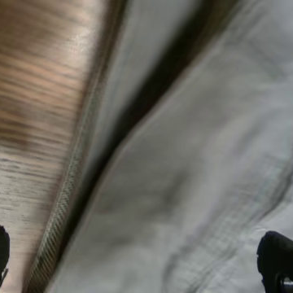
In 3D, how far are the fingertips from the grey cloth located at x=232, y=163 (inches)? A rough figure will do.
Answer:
3 inches
